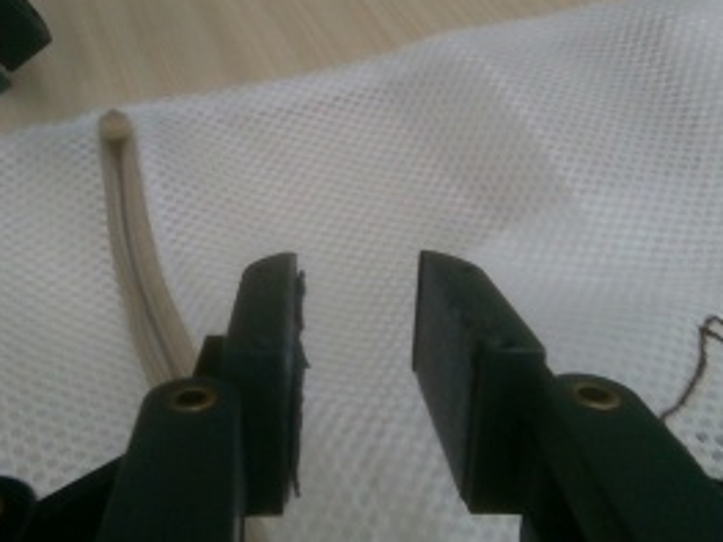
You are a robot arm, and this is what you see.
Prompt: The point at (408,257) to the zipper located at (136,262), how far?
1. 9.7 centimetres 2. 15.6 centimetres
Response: 1

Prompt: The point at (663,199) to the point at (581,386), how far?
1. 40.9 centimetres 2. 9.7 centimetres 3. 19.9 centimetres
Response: 3

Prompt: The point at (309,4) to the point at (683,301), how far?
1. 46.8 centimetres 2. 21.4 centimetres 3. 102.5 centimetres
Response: 2

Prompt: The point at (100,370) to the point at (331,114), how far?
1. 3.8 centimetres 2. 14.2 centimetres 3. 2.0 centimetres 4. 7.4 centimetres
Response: 2

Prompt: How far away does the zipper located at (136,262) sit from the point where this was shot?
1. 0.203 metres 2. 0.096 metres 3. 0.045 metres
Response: 1

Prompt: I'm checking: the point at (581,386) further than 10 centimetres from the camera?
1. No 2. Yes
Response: 1

